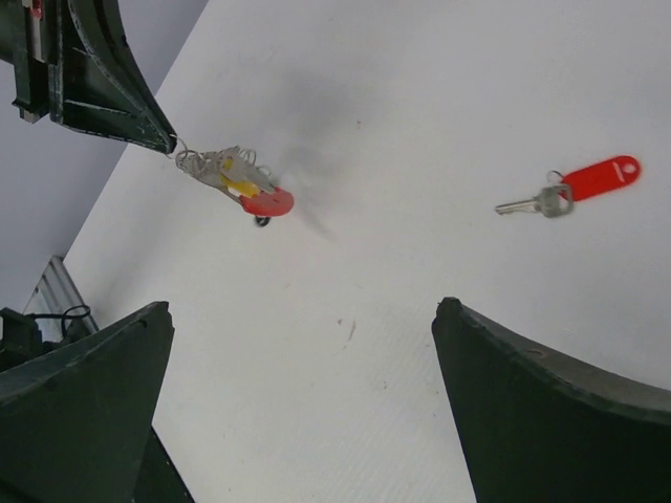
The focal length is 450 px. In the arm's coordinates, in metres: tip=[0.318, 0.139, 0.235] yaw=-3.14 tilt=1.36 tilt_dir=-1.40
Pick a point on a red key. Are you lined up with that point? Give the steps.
Red key: pixel (610, 175)
Going straight down, the gripper lands at: (503, 386)
Offset right in the image ≈ 0.094 m
Offset up in the image ≈ 0.131 m
Image right, in the arm's axes = (cos(yaw), sin(yaw)) = (cos(-3.14), sin(-3.14)) = (-1.000, -0.002)
Image up, in the arm's axes = (-sin(yaw), cos(yaw)) = (0.002, -1.000)
Move = offset right × image right + offset up × image up = 0.094 × (-1.000, -0.002) + 0.131 × (0.002, -1.000) = (-0.094, -0.131) m
Target = tip + move = (0.318, 0.139) + (-0.094, -0.131) = (0.224, 0.008) m
Distance to move = √((-0.094)² + (-0.131)²) = 0.161 m
Lined up (within 0.02 m)? 0.161 ≥ 0.02, so no
